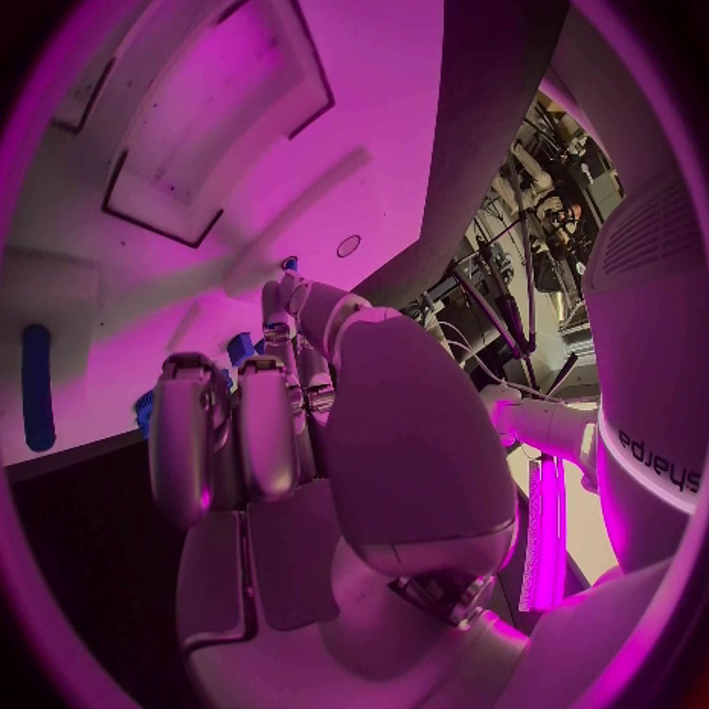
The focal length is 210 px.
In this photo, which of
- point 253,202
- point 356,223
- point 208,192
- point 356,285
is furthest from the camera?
point 356,285

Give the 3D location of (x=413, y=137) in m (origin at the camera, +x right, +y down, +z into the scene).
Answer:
(0.037, -0.106, 0.096)

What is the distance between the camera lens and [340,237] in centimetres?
14.2

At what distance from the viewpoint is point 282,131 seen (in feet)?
0.162

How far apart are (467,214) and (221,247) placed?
318mm

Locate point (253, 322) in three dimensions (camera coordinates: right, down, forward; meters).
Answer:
(-0.088, -0.022, 0.166)

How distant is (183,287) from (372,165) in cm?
12.4

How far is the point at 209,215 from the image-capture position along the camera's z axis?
0.183ft

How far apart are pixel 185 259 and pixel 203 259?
0.035 ft

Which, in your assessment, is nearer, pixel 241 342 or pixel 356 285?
pixel 241 342

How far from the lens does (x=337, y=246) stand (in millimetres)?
150

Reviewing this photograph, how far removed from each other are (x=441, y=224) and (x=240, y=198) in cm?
25.7

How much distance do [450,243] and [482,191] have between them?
0.407 feet

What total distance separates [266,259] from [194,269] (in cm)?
4.3

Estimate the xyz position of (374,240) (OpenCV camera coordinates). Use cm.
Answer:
(1.9, -8.6, 18.1)

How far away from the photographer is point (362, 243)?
0.171m

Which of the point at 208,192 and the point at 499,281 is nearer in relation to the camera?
the point at 208,192

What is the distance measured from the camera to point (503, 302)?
0.588 meters

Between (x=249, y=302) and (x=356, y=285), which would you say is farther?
(x=356, y=285)

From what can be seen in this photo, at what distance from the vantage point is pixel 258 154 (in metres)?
0.051

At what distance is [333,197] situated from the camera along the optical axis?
0.104 m

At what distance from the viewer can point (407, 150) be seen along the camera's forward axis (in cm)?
10.3

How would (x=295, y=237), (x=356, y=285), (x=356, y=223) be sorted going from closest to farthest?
(x=295, y=237) < (x=356, y=223) < (x=356, y=285)
